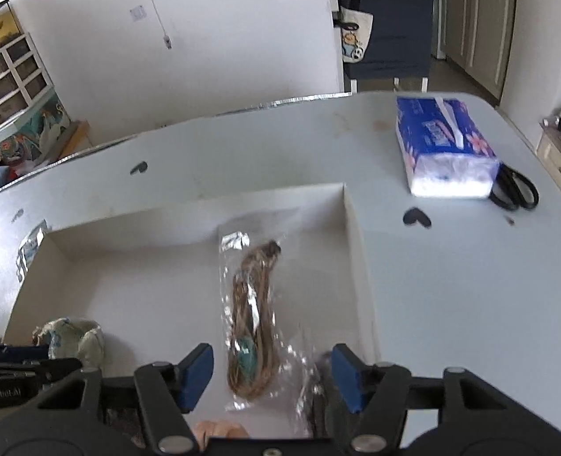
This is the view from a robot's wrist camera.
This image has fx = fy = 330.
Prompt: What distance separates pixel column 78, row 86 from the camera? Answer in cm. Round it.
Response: 109 cm.

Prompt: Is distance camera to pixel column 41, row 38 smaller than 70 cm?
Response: No.

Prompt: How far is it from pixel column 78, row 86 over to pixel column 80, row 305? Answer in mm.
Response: 1229 mm.

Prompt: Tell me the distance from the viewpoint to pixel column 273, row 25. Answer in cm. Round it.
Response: 102 cm.

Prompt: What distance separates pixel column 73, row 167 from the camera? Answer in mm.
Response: 471 mm.

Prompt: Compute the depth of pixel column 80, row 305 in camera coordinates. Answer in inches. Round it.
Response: 11 in.

